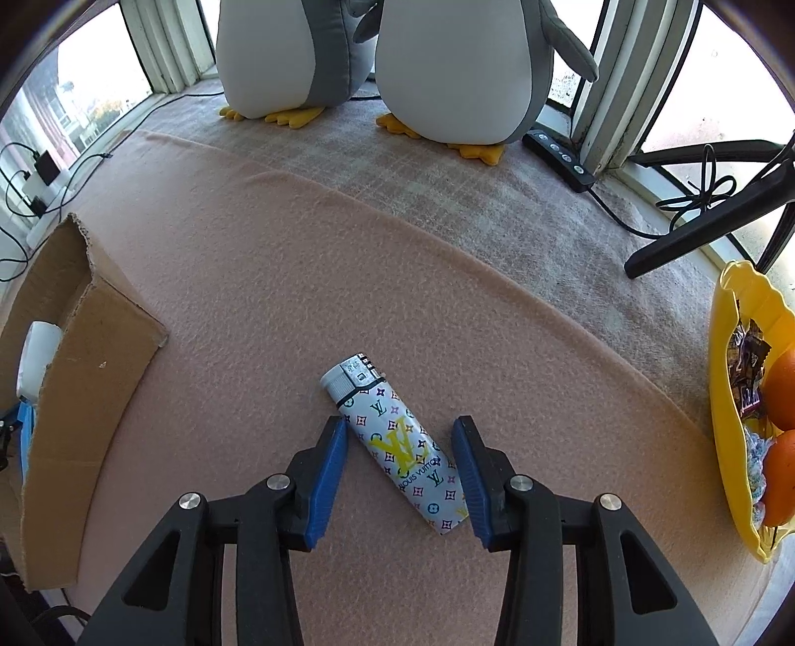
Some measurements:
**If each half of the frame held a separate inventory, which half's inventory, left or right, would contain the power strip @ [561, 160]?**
right

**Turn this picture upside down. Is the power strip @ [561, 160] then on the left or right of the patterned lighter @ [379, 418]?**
left

